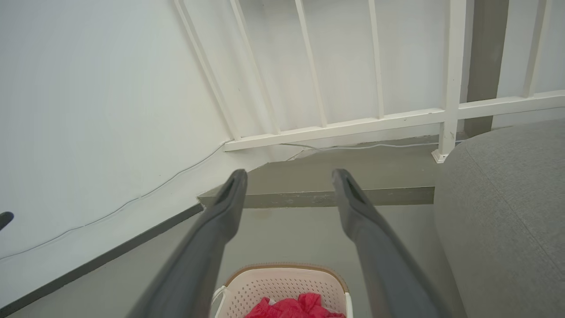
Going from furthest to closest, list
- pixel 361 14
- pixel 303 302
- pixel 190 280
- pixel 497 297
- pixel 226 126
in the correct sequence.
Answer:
1. pixel 226 126
2. pixel 361 14
3. pixel 303 302
4. pixel 497 297
5. pixel 190 280

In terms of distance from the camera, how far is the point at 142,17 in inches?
27.36

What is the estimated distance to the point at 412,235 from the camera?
0.604 meters

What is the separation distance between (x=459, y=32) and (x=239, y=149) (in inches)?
32.44

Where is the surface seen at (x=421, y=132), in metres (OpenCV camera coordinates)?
(0.577, -0.101, 0.890)

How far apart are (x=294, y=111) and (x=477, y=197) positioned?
2.651ft

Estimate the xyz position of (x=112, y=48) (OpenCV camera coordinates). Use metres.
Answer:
(-0.557, -0.353, 0.682)

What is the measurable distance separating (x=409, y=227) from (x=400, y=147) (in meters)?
0.352

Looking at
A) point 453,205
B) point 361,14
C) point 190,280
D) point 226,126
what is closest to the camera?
point 190,280

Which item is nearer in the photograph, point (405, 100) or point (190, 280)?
point (190, 280)

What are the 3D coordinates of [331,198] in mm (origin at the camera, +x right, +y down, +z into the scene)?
(175, 149, 775)

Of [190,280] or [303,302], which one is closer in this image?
[190,280]

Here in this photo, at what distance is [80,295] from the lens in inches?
29.61

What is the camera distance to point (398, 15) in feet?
2.473

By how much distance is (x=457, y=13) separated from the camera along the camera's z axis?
1.752 feet

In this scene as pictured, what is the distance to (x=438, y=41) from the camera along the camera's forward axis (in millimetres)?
749

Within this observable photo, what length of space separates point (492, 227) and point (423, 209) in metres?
0.426

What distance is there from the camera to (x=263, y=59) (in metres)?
0.944

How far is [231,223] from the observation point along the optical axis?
0.276 feet

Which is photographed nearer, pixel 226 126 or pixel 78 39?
pixel 78 39

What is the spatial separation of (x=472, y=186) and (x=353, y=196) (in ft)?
1.213

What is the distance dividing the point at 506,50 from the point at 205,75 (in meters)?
1.045

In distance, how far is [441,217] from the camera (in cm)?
44.7
